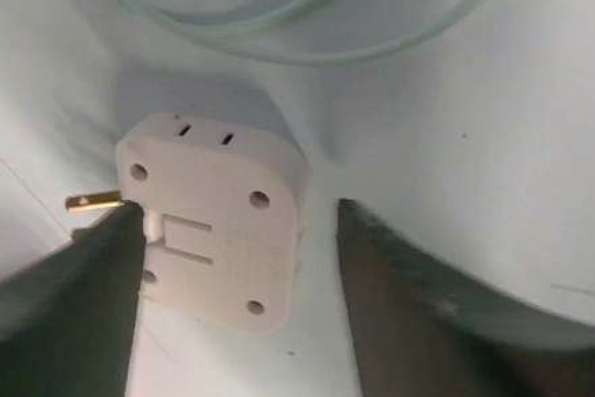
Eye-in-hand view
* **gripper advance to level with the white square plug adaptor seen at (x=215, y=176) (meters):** 0.007
